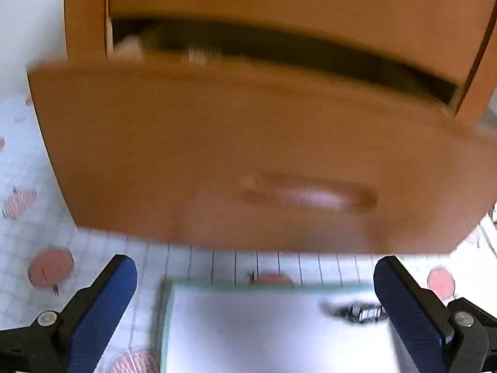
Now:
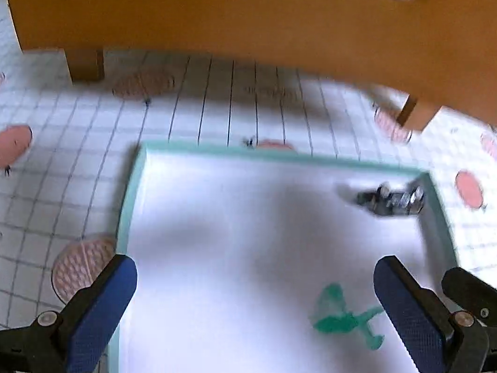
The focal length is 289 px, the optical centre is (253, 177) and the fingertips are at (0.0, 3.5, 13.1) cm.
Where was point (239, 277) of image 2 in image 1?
out of view
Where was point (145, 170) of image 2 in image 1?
[175, 301]
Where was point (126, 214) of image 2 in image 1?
[165, 335]
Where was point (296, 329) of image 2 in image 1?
out of view
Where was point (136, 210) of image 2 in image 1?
[170, 331]
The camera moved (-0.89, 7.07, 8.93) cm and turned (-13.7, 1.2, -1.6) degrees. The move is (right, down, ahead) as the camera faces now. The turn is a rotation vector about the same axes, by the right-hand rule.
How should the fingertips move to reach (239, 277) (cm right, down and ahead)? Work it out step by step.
In image 1: out of view, so can't triangulate
Depth by eye ~ 21.0 cm
Right of the camera ~ -1.1 cm
Down from the camera ~ 7.6 cm
From the fingertips = (right, down, depth) - fingertips = (-1.1, 7.6, 21.0) - (0.0, 3.5, 13.1) = (-1.1, 4.1, 7.9) cm
Between the fingers? no
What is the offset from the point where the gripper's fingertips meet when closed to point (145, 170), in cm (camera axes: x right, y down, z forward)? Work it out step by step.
In image 1: (175, 301)
Lens distortion: too large to triangulate
Depth by eye ~ 23.7 cm
Right of the camera ~ -9.3 cm
Down from the camera ~ -0.6 cm
From the fingertips = (right, down, depth) - fingertips = (-9.3, -0.6, 23.7) - (0.0, 3.5, 13.1) = (-9.3, -4.1, 10.6) cm
Between the fingers? no
